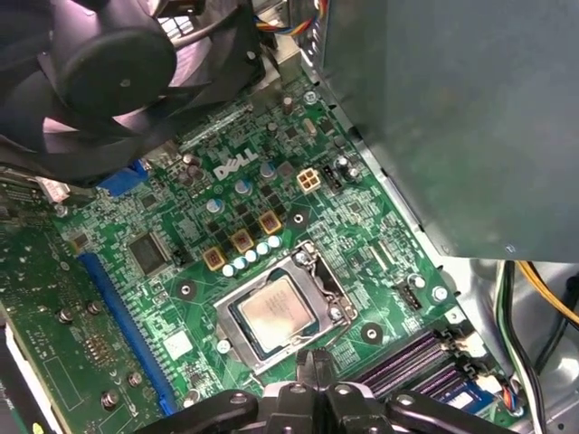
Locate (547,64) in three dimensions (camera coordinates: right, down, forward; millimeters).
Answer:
(56, -34, 77)

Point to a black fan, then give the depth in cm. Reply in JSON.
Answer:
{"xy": [117, 62], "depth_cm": 10.2}

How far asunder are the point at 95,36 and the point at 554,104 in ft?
0.38

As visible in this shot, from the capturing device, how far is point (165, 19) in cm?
14.1

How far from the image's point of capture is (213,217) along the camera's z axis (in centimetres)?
20.6

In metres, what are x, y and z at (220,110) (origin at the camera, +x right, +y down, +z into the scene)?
(-0.041, -0.065, 0.210)

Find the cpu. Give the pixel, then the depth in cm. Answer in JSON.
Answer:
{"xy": [273, 315], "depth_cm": 19.3}

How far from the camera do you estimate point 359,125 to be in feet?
0.68

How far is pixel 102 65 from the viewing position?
10.1 cm

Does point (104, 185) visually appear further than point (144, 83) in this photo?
Yes

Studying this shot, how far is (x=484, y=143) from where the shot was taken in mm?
112

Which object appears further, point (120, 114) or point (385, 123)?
point (385, 123)

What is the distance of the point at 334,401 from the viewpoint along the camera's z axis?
0.338 ft

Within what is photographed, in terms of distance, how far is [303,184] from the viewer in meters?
0.19

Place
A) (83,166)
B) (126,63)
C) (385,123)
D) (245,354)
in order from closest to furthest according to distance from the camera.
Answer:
(126,63), (83,166), (385,123), (245,354)

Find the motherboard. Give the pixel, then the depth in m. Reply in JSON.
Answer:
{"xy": [363, 225], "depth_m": 0.203}

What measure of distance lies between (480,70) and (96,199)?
0.20 meters

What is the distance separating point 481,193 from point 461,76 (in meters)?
0.05

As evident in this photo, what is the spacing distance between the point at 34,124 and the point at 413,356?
0.20 metres

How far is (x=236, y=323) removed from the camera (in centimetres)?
19.5
